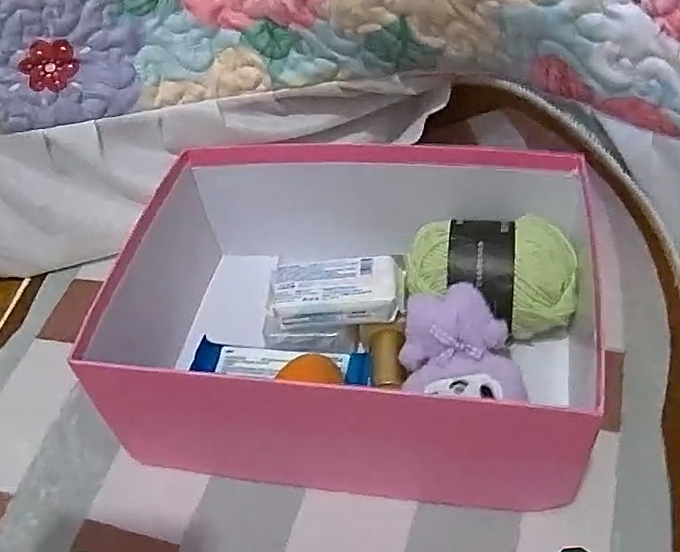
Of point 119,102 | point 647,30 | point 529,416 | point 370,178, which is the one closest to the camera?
point 529,416

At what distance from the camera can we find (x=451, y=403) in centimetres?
30.3

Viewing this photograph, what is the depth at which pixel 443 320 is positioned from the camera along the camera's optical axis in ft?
1.299

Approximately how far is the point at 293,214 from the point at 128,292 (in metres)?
0.143

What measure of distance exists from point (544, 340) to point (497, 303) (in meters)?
0.056

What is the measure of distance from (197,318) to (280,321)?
95mm

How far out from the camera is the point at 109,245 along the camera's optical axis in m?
0.557

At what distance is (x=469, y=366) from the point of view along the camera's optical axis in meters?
0.386

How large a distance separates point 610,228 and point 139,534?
365 millimetres

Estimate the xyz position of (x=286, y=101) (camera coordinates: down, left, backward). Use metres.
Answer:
(-0.138, 0.040, -0.527)

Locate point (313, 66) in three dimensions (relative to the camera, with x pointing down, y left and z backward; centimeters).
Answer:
(-15.7, 1.8, -49.7)

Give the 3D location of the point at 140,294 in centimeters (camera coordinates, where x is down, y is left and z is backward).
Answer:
(1.0, 12.6, -42.8)

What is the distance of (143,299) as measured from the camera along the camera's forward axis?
431 mm

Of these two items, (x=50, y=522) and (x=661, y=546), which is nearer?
(x=661, y=546)

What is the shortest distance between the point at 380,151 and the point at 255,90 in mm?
126

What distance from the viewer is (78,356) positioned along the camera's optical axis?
358 mm

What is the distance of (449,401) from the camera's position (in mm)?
302

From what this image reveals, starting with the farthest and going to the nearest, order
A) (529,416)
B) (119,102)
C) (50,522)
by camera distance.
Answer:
(119,102), (50,522), (529,416)

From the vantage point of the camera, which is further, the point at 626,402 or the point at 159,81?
the point at 159,81

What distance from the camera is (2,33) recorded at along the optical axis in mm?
458

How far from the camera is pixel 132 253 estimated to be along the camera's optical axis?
416mm

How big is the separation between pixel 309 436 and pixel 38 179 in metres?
0.339

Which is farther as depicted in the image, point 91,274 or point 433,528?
point 91,274
